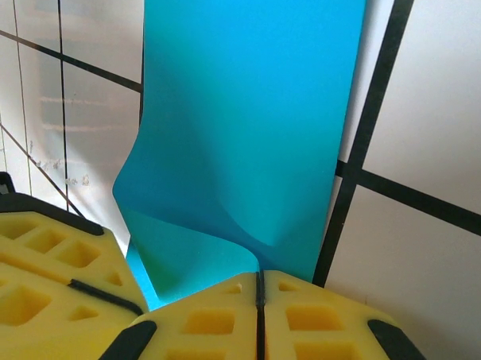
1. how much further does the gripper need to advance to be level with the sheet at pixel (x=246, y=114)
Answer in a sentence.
The fingertips would come level with the sheet at pixel (x=246, y=114) after a forward move of 0.026 m.
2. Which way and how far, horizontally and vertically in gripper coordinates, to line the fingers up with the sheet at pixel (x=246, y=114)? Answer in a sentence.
To line the gripper up with the sheet at pixel (x=246, y=114) in its own frame, it should move 0.004 m left and 0.046 m up.
